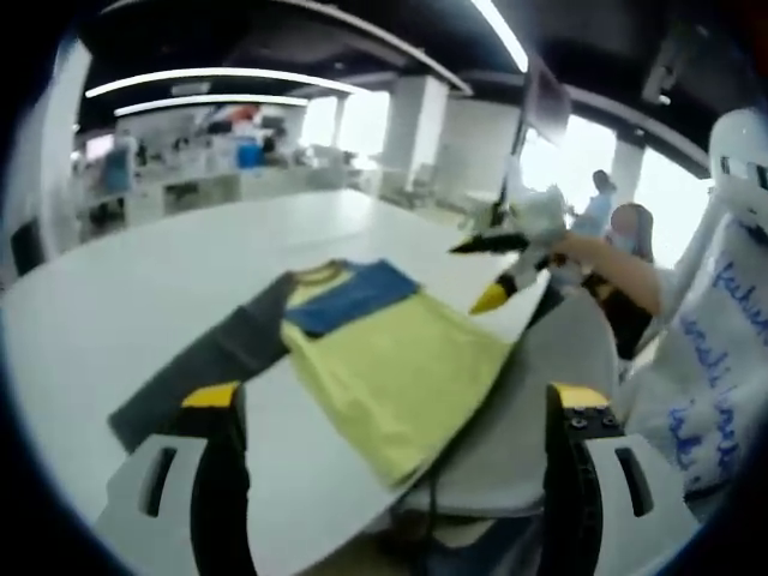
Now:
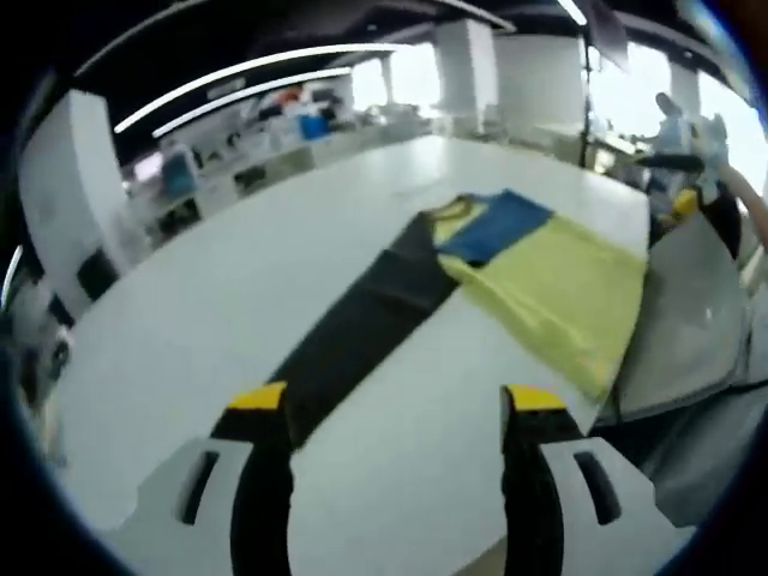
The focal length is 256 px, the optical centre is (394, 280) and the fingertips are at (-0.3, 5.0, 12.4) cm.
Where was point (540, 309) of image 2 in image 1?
[358, 388]
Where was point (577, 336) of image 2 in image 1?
[386, 419]
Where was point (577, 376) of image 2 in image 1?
[375, 458]
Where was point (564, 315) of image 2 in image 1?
[382, 397]
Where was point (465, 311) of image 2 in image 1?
[287, 378]
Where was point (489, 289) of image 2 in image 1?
[310, 363]
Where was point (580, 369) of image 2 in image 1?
[378, 452]
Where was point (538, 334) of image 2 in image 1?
[343, 413]
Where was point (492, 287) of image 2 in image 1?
[314, 361]
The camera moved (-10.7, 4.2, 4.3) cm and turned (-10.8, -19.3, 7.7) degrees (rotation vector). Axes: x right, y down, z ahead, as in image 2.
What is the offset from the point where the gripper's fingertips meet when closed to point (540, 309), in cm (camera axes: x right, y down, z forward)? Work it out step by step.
Match in image 1: (358, 388)
Lens distortion: too large to triangulate
Depth by eye ≈ 28.0 cm
Right of the camera ≈ 18.1 cm
Down from the camera ≈ 3.5 cm
From the fingertips = (right, down, depth) - fingertips = (18.1, 3.5, 28.0) - (-0.3, 5.0, 12.4) = (18.4, -1.5, 15.6) cm
If I closed now, would that point be between the fingertips? no
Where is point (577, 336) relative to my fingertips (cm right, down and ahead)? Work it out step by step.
Match in image 1: (386, 419)
Lens distortion: too large to triangulate
Depth by eye ≈ 23.8 cm
Right of the camera ≈ 21.4 cm
Down from the camera ≈ 6.5 cm
From the fingertips = (right, down, depth) - fingertips = (21.4, 6.5, 23.8) - (-0.3, 5.0, 12.4) = (21.7, 1.5, 11.4) cm
If I closed now, would that point be between the fingertips? no
